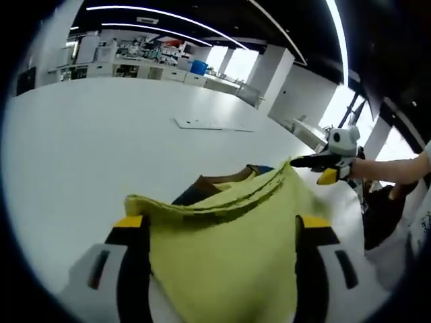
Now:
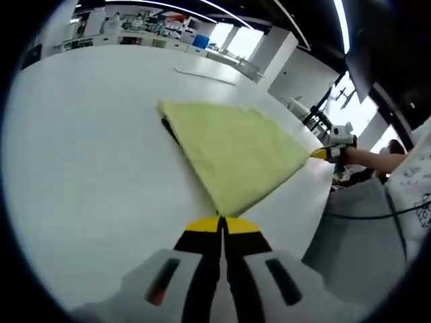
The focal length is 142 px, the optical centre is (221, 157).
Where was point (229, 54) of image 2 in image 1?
[227, 79]
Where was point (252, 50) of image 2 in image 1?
[250, 72]
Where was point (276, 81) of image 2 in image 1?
[276, 101]
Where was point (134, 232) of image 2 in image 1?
out of view
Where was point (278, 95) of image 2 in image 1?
[281, 118]
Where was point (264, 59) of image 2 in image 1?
[263, 80]
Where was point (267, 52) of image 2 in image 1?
[265, 73]
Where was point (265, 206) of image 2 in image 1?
out of view
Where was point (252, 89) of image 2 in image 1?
[271, 131]
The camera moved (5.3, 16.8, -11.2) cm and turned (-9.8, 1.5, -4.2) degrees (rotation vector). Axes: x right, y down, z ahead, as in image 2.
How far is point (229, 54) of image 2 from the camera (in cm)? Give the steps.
Match in image 1: (227, 79)
Lens distortion: too large to triangulate
Depth by eye: about 442.6 cm
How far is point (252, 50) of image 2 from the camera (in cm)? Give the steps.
Match in image 1: (250, 72)
Lens distortion: too large to triangulate
Depth by eye: about 439.7 cm
